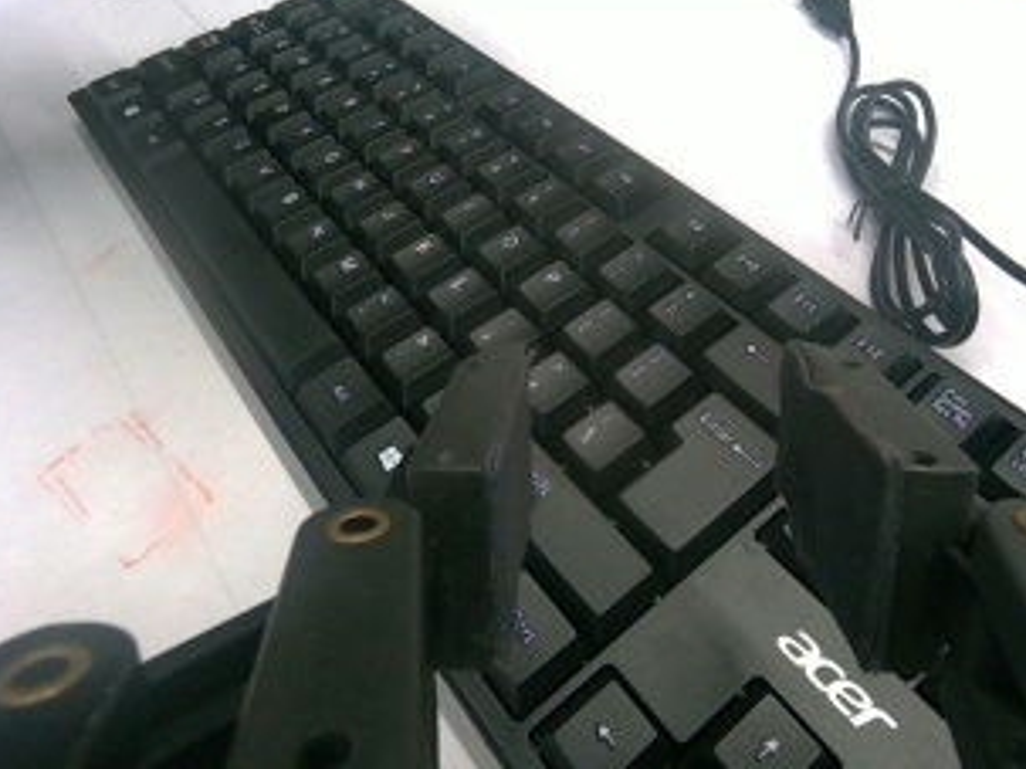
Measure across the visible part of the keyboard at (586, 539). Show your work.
True size ~ 12.8 cm
Opposite edges: (469, 714), (778, 253)
Size in the image = sqrt((778 - 469)**2 + (714 - 253)**2) = 555 px
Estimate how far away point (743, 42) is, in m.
0.301
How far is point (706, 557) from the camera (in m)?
0.146
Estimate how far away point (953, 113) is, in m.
0.265
